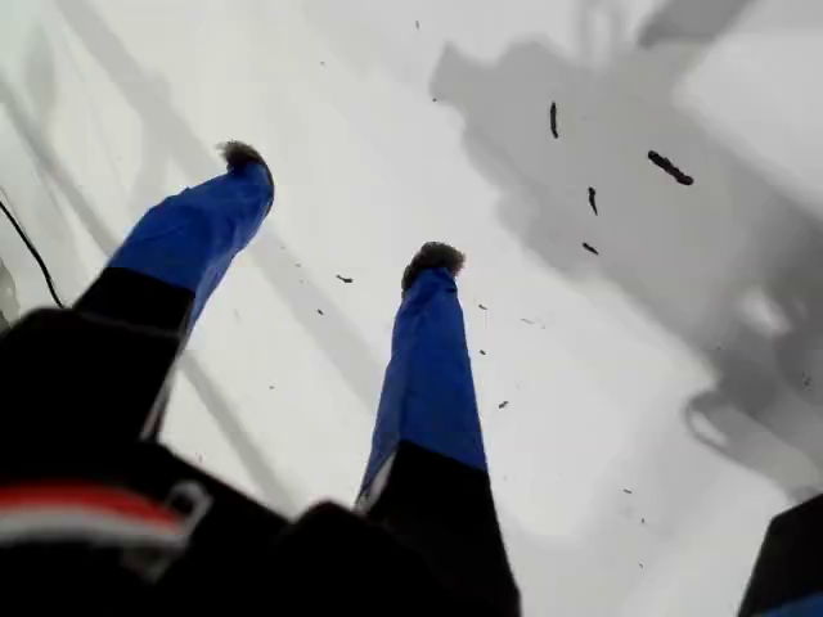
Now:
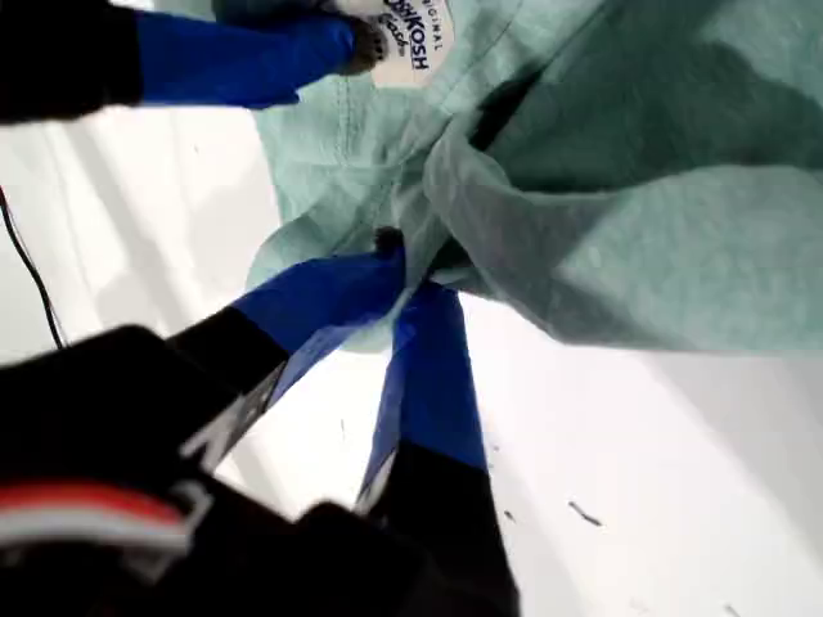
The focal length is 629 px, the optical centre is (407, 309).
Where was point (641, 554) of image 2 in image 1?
[390, 281]
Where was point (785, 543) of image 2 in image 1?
[431, 203]
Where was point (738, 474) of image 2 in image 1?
[394, 172]
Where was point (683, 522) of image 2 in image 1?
[393, 233]
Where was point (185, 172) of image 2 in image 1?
[108, 171]
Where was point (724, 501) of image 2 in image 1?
[398, 198]
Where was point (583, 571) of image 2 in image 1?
[376, 325]
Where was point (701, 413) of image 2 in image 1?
[362, 141]
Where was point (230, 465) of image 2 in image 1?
[196, 412]
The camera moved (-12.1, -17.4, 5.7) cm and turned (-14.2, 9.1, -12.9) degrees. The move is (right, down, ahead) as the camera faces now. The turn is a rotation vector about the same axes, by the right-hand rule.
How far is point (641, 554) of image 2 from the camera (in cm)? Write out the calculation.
Match in image 1: (390, 281)
Lens distortion: small
Corrected for the turn = (390, 281) rotated by (14.2, -9.1, 12.9) degrees = (312, 104)
Disparity in y = 104 - 554 = -450 px
Pixels from centre = 104 - 309 = -205 px
Depth = (focal length * move down - pixels from centre * move ahead) / disparity = (629 * (-17.4) - (-205) * 5.7) / (-450) = (-10944.6 - (-1168.5)) / (-450) = -9776.1 / (-450) = 21.7 cm
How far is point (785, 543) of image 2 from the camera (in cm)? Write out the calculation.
Match in image 1: (431, 203)
Lens distortion: small
Corrected for the turn = (431, 203) rotated by (14.2, -9.1, 12.9) degrees = (373, 30)
Disparity in y = 30 - 543 = -513 px
Pixels from centre = 30 - 309 = -279 px
Depth = (focal length * move down - pixels from centre * move ahead) / disparity = (629 * (-17.4) - (-279) * 5.7) / (-513) = (-10944.6 - (-1590.3)) / (-513) = -9354.3 / (-513) = 18.2 cm
